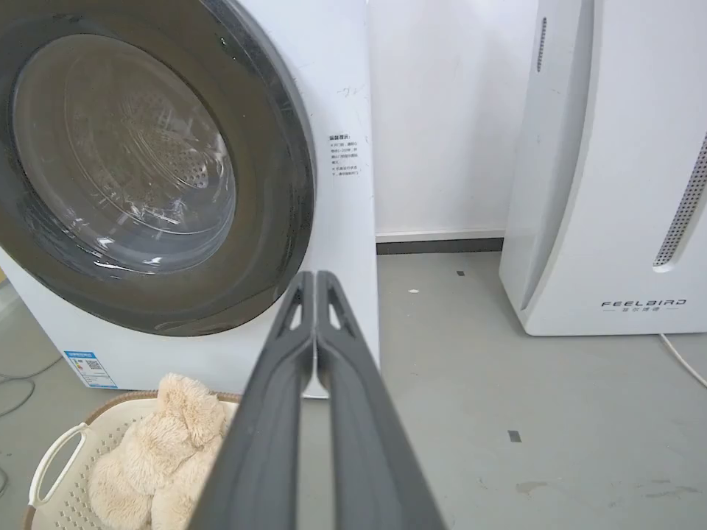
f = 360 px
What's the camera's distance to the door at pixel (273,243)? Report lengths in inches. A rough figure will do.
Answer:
16 inches.
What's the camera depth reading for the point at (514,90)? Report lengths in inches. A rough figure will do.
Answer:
32 inches.
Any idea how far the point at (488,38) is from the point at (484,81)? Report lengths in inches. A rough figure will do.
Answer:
3 inches.
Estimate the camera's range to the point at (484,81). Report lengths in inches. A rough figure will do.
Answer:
31 inches.
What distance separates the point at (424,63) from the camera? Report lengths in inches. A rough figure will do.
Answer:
31 inches.
